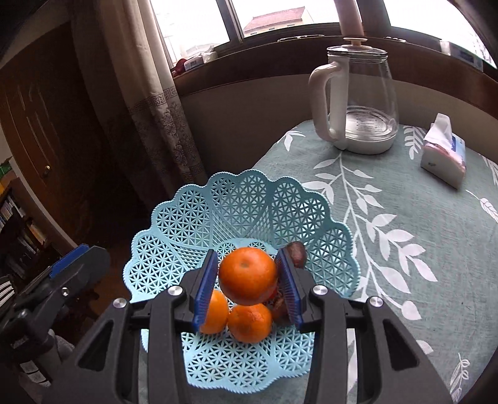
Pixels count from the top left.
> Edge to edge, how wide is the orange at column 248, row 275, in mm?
Roughly 34 mm.
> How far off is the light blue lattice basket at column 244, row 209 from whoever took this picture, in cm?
Roughly 22.9 cm from the viewpoint.
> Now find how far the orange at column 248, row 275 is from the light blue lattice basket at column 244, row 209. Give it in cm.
Straight line: 13.4 cm.
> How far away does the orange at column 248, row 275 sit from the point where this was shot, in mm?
It's about 99 mm away.
